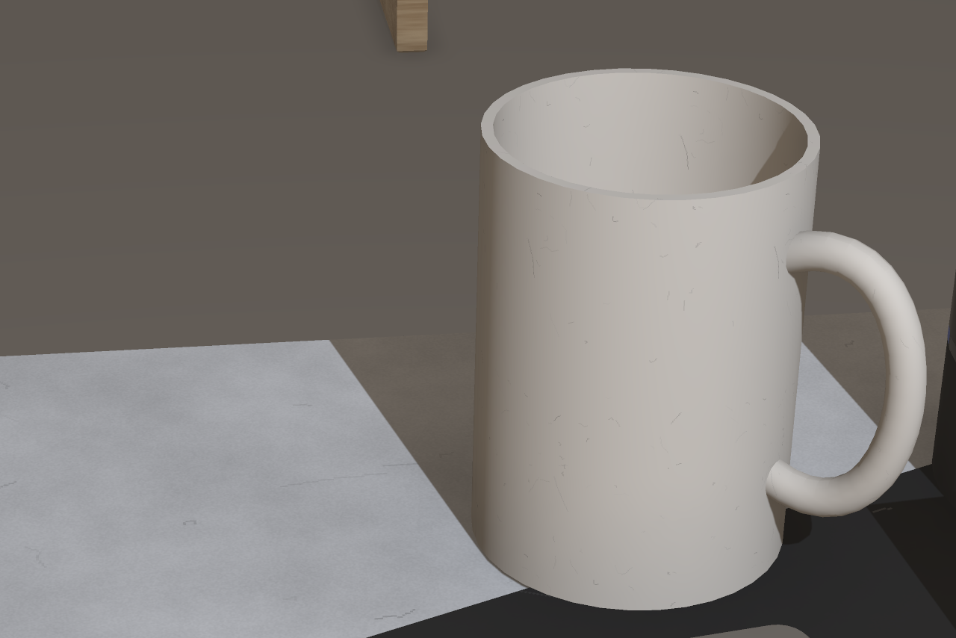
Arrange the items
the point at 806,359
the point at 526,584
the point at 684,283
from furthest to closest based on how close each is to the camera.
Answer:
the point at 806,359
the point at 526,584
the point at 684,283

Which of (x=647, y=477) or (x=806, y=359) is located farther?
(x=806, y=359)

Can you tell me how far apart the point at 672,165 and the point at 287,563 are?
5.75 inches

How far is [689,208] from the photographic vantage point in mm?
553

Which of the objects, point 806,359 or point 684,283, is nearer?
point 684,283

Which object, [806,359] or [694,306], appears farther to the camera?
[806,359]

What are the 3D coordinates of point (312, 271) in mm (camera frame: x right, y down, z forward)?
(-185, -53, 2665)

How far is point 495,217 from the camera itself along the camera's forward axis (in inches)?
22.83

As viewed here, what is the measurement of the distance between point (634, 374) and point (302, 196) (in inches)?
90.26

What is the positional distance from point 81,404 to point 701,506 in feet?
0.655

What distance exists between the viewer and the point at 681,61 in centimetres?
327.1

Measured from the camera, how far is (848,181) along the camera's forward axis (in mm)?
2919

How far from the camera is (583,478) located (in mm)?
589

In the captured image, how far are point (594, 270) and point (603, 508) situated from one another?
0.065 m

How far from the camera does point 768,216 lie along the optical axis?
1.848 feet

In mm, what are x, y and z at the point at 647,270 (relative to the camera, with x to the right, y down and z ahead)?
(40, -11, 559)

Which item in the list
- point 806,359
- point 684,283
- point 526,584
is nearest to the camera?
point 684,283

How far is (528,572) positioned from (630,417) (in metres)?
0.057

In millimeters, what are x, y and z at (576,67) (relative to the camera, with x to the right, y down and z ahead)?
(135, -342, 3242)

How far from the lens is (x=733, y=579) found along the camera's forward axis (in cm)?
60.9

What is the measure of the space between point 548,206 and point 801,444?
155mm

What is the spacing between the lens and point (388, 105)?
310.5 centimetres

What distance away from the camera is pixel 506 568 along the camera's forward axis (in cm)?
61.6
